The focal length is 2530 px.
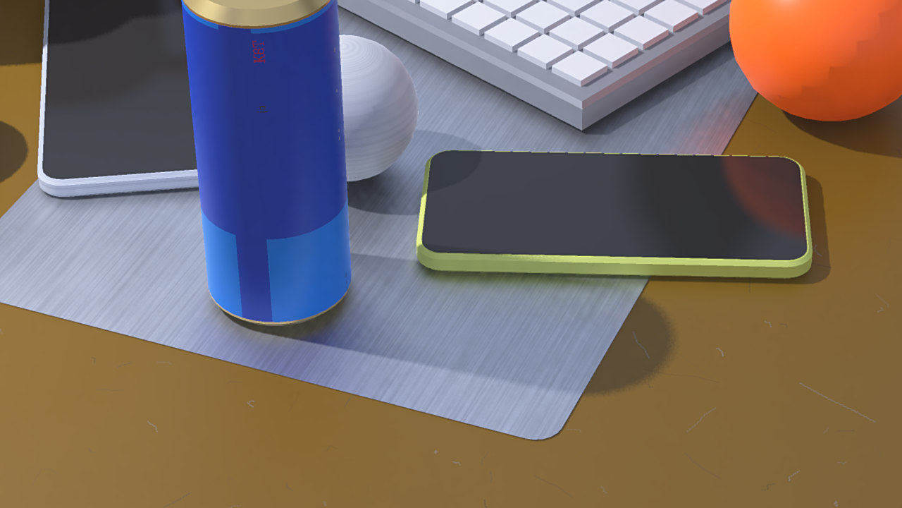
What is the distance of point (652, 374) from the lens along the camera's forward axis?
0.896 metres

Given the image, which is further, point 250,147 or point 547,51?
point 547,51

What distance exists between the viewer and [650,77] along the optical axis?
1036 mm

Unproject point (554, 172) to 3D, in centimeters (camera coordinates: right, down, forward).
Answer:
(4.0, -3.2, 98.2)

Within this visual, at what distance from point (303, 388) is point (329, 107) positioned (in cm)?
10.0

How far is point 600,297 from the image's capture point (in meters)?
0.931

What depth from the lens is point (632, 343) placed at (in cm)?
91.0

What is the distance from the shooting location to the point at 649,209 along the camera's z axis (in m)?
0.961

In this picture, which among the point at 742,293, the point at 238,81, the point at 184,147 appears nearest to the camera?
the point at 238,81

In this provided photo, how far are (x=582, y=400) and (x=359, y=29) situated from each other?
0.262m

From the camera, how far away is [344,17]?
109.2cm

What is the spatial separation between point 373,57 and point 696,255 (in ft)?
0.475

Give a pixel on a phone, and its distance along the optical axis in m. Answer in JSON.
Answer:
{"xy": [614, 214], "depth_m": 0.958}

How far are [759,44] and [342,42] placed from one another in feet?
0.536

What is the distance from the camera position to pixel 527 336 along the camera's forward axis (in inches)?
35.95

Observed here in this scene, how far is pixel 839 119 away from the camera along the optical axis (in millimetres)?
1006

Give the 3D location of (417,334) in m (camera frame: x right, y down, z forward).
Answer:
(-0.012, 0.029, 0.915)

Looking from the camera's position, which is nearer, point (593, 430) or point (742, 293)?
point (593, 430)
